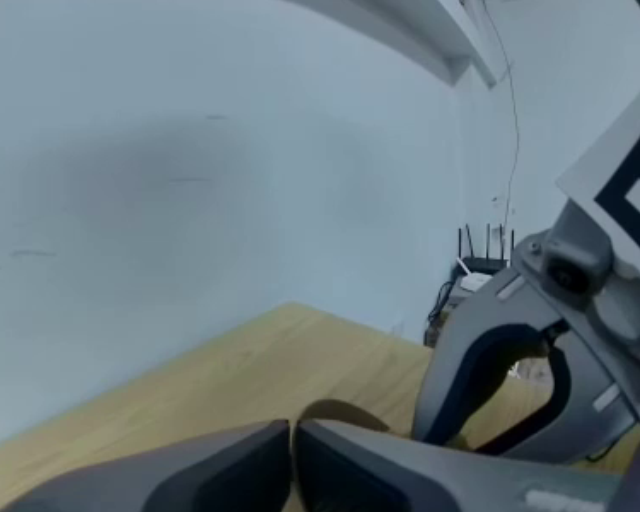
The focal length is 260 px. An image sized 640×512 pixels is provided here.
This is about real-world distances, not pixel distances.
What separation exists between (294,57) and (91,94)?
0.319 m

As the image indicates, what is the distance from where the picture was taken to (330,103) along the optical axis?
1.479ft

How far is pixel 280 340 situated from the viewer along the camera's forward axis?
1.091ft

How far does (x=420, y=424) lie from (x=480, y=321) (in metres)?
0.062

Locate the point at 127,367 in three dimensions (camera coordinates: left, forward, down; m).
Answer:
(0.249, 0.258, 0.143)

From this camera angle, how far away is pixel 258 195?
1.228ft

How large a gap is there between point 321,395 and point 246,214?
0.863 feet

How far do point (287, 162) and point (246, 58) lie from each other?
0.173 meters

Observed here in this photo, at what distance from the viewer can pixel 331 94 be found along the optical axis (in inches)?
17.80

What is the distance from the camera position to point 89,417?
193 millimetres

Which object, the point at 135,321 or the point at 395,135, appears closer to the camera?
the point at 135,321

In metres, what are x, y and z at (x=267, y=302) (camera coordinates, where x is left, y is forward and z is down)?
(0.085, 0.405, 0.076)

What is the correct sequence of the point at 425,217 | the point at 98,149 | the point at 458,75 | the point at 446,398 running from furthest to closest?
the point at 458,75 → the point at 425,217 → the point at 98,149 → the point at 446,398

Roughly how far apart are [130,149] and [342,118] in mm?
372

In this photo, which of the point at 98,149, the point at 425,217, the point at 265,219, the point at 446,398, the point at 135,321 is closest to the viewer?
the point at 446,398

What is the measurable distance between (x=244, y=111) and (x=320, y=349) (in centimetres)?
34.6

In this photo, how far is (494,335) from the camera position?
0.113 meters

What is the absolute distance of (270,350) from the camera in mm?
312

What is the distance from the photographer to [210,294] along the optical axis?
1.108 ft

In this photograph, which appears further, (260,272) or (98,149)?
(260,272)

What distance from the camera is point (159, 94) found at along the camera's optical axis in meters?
0.260

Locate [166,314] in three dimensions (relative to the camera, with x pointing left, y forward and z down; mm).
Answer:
(201, 295, 75)

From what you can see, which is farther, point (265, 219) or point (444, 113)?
point (444, 113)
